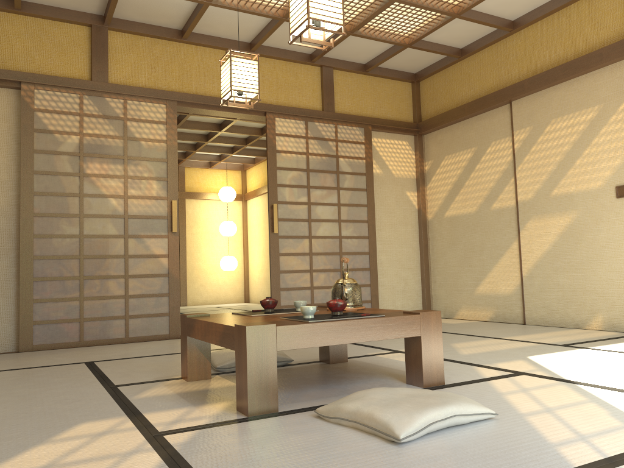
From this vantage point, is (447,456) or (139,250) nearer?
(447,456)

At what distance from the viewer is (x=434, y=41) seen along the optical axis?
5.77 metres

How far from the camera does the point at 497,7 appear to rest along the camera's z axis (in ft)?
16.7

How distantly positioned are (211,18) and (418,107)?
2.79 meters

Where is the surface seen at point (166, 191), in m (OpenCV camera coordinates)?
(-1.37, -0.40, 5.09)

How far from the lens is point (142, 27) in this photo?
202 inches

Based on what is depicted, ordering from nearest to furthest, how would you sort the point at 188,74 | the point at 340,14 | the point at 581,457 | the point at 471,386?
1. the point at 581,457
2. the point at 471,386
3. the point at 340,14
4. the point at 188,74

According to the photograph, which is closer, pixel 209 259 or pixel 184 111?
pixel 184 111

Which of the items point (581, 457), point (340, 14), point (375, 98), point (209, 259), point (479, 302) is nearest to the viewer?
point (581, 457)

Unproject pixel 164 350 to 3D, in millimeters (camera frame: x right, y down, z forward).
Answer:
(-1140, 900, 4168)

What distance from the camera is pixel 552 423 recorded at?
1.88 meters

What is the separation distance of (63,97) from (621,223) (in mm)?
4862

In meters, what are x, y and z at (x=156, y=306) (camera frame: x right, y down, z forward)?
(-1.43, 0.66, 4.96)

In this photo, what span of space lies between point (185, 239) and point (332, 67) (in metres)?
6.11

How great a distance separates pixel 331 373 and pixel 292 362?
498mm

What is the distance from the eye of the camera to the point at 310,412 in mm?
2132

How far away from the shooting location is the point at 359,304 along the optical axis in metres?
3.01

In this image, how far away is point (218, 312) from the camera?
8534 millimetres

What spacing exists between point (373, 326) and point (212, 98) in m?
3.71

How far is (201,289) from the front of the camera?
1129 cm

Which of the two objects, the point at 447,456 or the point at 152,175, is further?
the point at 152,175

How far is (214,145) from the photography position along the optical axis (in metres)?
10.1

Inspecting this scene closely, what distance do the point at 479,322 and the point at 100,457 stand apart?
181 inches
